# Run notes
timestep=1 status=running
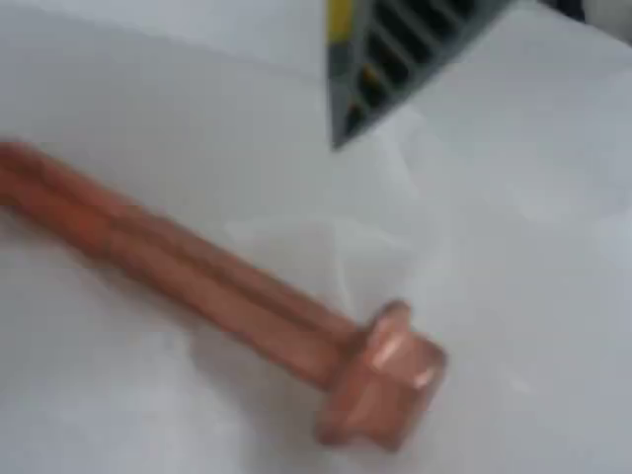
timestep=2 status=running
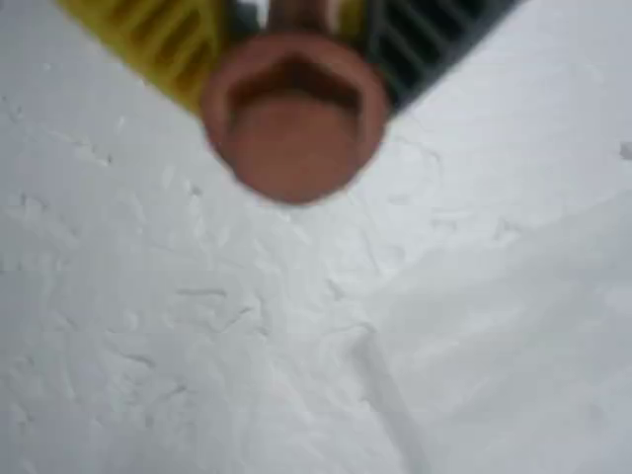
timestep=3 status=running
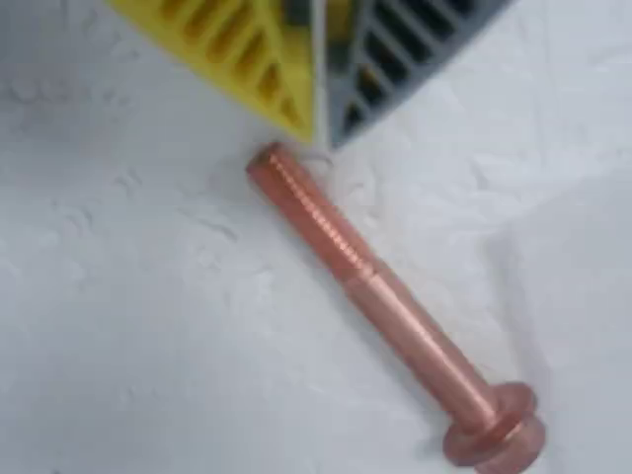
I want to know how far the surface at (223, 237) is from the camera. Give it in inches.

Estimated at 5.1 inches.

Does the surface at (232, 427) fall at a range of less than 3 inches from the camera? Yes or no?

no

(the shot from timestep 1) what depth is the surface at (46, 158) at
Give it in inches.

Somewhere near 6.3 inches.

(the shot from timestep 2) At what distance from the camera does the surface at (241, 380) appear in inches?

I'd estimate 9.9 inches.

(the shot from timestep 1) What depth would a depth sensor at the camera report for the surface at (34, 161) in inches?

Estimated at 6.3 inches.

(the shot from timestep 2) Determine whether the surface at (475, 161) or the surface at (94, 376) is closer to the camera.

The surface at (475, 161) is the nearer one.

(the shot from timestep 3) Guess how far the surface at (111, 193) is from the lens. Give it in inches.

The depth is 5.0 inches.

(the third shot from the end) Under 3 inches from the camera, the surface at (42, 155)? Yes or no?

no

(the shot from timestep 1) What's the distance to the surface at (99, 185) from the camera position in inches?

6.4 inches or so.

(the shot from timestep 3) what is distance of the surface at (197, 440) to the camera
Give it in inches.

That's 5.3 inches.

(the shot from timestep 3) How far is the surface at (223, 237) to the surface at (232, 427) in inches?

Close to 2.3 inches.

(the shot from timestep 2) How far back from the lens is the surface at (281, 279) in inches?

It's 9.4 inches away.

